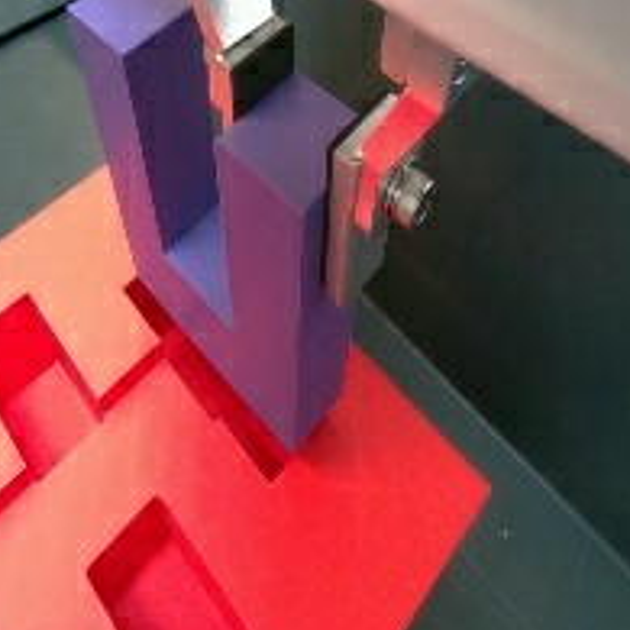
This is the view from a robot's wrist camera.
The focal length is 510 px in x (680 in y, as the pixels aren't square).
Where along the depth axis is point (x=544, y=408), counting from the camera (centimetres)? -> 26.0 cm.
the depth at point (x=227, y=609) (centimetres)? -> 19.4 cm.
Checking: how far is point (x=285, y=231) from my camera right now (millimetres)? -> 133 mm.
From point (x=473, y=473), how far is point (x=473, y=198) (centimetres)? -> 10.3 cm.
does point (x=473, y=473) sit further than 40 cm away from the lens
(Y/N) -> N.
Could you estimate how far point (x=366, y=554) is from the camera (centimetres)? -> 19.0 cm.
